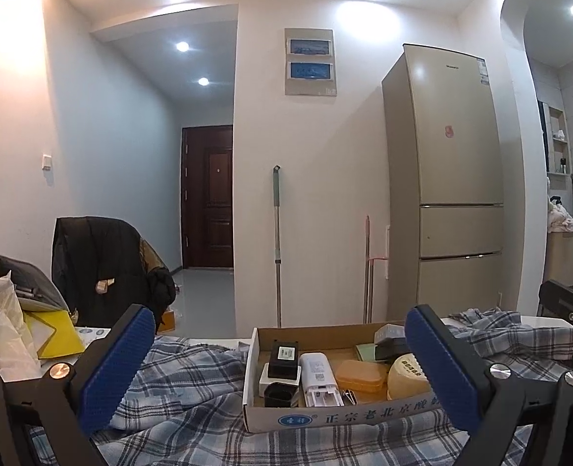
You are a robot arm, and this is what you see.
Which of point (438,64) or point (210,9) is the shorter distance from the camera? point (438,64)
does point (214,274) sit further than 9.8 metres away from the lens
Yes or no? no
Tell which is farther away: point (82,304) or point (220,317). point (220,317)
